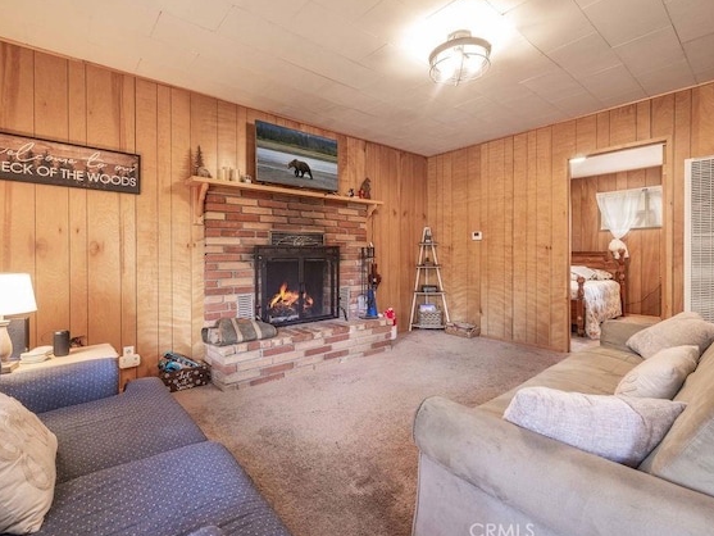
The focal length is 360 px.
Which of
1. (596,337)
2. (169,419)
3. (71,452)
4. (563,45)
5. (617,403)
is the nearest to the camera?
(617,403)

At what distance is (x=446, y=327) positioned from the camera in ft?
15.9

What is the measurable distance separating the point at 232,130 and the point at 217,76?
0.56 m

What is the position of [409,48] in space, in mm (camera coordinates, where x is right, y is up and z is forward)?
(360, 1529, 2513)

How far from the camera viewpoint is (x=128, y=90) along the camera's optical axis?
279 centimetres

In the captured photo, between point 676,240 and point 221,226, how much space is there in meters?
4.11

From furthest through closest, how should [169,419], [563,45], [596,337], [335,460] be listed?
[596,337], [563,45], [335,460], [169,419]

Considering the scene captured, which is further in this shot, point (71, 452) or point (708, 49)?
point (708, 49)

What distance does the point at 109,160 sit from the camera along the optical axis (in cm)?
270

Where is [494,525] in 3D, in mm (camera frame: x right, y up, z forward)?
(371, -700, 991)

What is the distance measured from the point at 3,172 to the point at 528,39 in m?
3.62

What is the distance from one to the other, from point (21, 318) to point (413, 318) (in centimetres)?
411

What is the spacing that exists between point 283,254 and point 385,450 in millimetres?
2136

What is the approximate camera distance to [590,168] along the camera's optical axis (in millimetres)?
6070

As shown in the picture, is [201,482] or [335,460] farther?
[335,460]

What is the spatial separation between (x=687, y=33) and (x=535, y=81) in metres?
0.92

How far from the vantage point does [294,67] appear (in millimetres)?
2738

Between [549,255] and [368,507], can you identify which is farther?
[549,255]

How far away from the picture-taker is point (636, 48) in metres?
2.59

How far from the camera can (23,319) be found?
2110 millimetres

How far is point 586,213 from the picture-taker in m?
6.76

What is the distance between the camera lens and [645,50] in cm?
263

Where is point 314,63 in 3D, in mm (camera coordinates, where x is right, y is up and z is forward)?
(-325, 1542, 2697)
